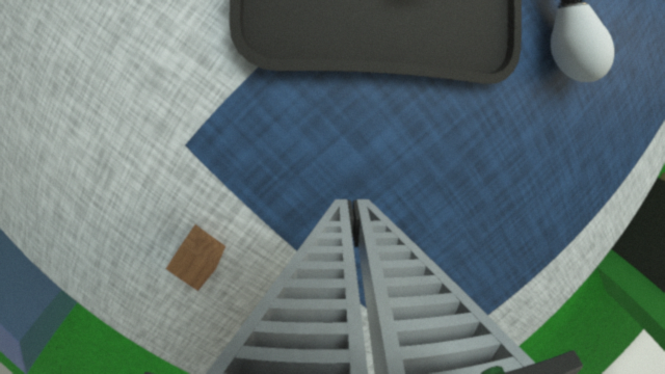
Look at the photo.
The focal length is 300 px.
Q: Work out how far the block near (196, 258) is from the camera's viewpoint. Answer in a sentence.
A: The block near (196, 258) has a depth from the camera of 179 mm.
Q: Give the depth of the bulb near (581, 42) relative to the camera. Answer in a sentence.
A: The bulb near (581, 42) is at a depth of 128 mm.
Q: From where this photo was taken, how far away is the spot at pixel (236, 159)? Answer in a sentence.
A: The spot at pixel (236, 159) lies at roughly 185 mm from the camera.
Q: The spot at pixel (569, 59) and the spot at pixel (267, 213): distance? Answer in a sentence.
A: The 3D distance between the spot at pixel (569, 59) and the spot at pixel (267, 213) comes to 239 mm.
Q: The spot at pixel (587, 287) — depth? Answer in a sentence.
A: The picture puts the spot at pixel (587, 287) at a depth of 1253 mm.
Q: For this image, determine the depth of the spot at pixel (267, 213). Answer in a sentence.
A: Along the camera's viewing axis, the spot at pixel (267, 213) is 201 mm out.
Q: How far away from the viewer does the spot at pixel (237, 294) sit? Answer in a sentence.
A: The range from the camera to the spot at pixel (237, 294) is 227 mm.
